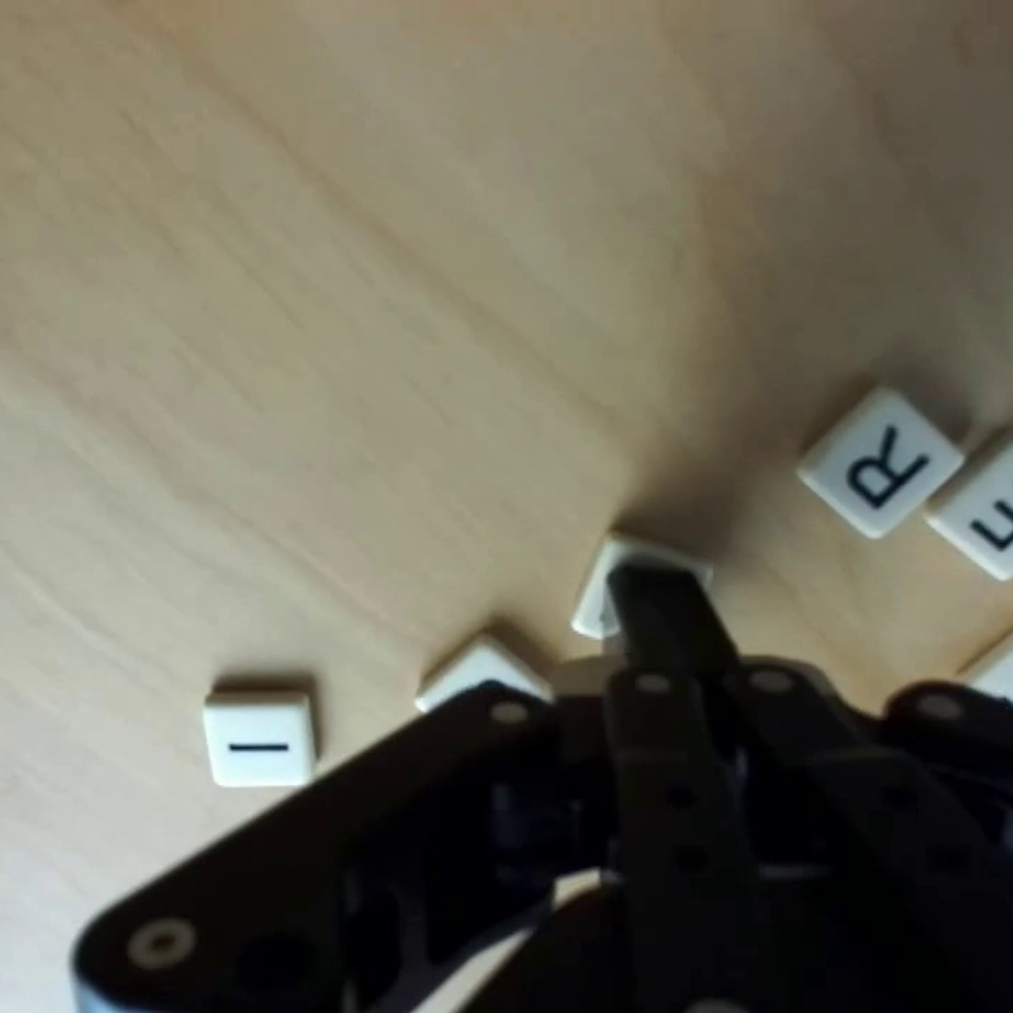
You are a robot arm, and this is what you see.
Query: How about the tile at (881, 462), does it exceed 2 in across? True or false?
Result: False.
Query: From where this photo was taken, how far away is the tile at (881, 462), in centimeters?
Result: About 16.1 cm.
